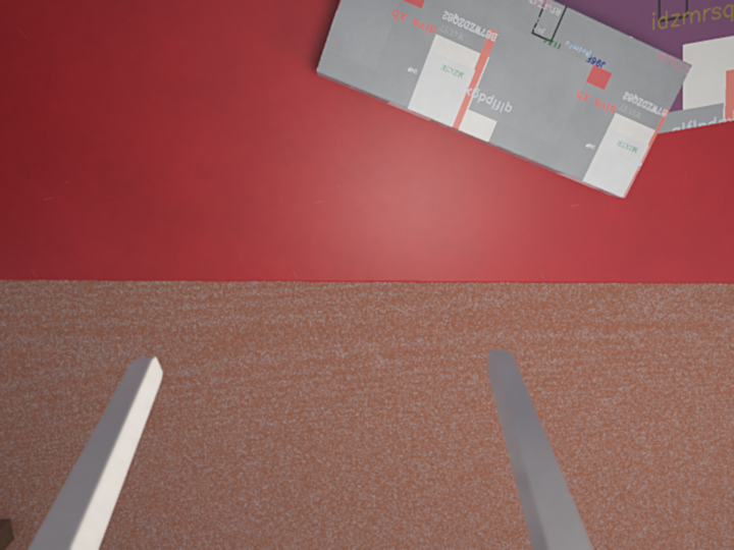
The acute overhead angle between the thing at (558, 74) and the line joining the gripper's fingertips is 22 degrees.
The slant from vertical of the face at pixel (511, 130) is 90 degrees.
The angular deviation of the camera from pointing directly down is 16 degrees.
